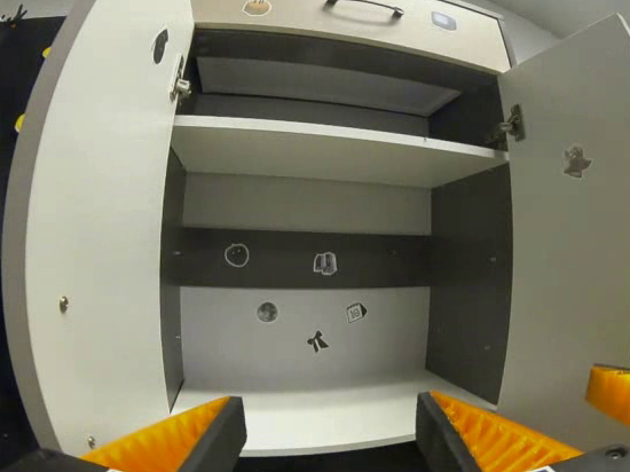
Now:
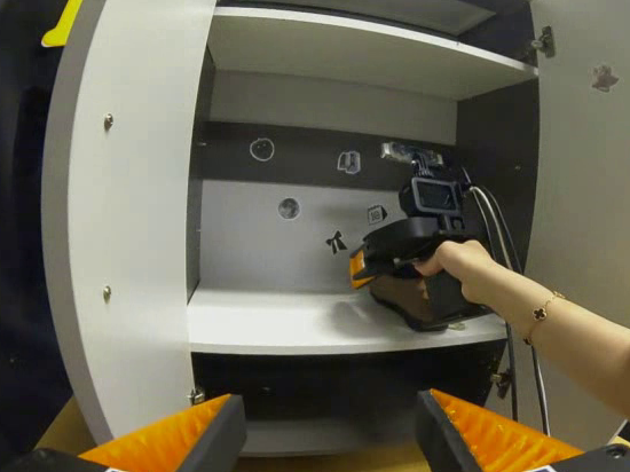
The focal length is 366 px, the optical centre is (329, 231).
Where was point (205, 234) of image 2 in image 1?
[185, 340]
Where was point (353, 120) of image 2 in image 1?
[325, 219]
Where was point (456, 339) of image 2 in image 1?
hidden
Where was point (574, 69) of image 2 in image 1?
[545, 153]
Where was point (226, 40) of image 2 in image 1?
[191, 145]
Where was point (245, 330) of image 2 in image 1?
hidden
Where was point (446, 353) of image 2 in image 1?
hidden
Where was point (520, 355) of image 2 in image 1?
hidden
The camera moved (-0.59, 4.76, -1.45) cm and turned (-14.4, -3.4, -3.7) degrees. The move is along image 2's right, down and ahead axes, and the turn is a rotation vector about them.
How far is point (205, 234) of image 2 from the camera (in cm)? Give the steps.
Match in image 1: (185, 340)
Lens distortion: too large to triangulate
Depth ~ 66.3 cm
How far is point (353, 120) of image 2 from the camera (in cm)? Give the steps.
Match in image 1: (325, 219)
Lens distortion: too large to triangulate
Depth ~ 68.6 cm
